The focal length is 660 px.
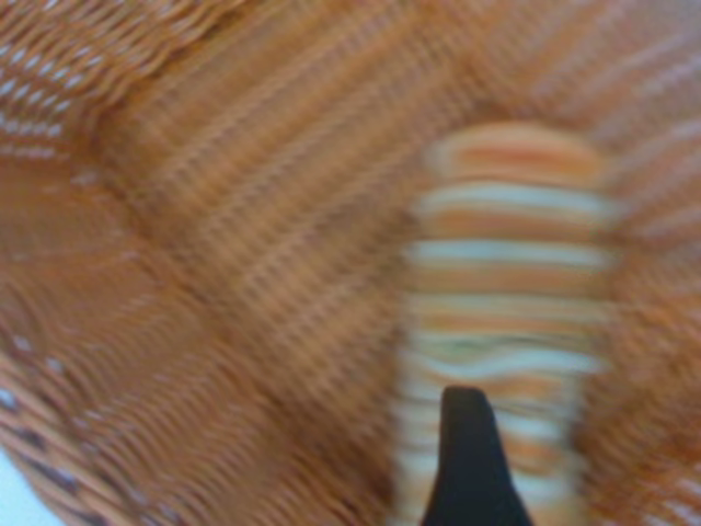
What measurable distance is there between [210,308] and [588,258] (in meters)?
0.127

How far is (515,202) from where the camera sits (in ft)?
0.634

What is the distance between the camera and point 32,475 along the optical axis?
165mm

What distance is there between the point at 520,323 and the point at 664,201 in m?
0.065

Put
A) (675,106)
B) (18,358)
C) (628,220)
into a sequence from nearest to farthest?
(18,358), (675,106), (628,220)

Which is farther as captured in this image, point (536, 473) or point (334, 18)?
point (334, 18)

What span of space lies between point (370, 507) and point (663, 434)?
106 millimetres

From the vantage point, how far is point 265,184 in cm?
23.6

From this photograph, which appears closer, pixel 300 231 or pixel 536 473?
pixel 536 473

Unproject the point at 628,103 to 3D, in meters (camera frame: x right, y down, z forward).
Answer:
(0.084, -0.049, 0.199)

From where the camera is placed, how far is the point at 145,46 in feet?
0.746

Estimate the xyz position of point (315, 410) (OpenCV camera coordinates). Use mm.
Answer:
(-10, 50, 236)

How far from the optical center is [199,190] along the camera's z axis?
0.775 feet

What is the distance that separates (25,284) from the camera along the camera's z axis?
186 millimetres

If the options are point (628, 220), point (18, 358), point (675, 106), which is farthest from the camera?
point (628, 220)

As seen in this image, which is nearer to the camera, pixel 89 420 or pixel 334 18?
pixel 89 420

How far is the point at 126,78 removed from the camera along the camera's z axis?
23.2 centimetres

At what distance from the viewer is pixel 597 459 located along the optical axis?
0.238 m

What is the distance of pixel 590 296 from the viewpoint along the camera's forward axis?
197mm

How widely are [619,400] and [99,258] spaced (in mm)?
185

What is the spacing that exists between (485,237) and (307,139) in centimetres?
7.7

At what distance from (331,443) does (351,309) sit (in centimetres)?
4.8

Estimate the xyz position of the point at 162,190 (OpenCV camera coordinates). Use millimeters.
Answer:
(-64, -28, 236)
